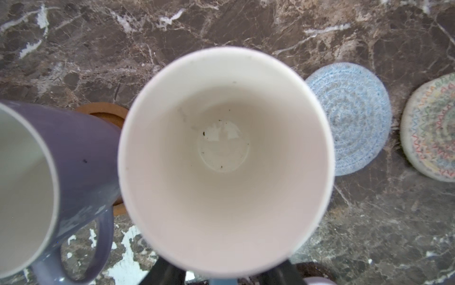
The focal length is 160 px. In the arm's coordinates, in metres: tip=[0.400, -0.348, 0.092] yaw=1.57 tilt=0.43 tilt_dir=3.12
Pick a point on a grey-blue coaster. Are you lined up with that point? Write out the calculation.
Grey-blue coaster: at (351, 93)
Where the gripper would land: (220, 234)
Gap right in the image ≈ 0.134 m
Gap up in the image ≈ 0.094 m
Image right, in the arm's axes = (cos(yaw), sin(yaw)) = (cos(1.57), sin(1.57)) = (0.001, 1.000)
Image up, in the arm's axes = (-sin(yaw), cos(yaw)) = (-1.000, 0.001)
Move = gap right × image right + gap up × image up = 0.134 × (0.001, 1.000) + 0.094 × (-1.000, 0.001) = (-0.094, 0.134) m
Target = tip + move = (0.400, -0.348) + (-0.094, 0.134) = (0.306, -0.214) m
Distance to move = √((-0.094)² + 0.134²) = 0.164 m
Lined up (within 0.02 m)? 0.164 ≥ 0.02, so no
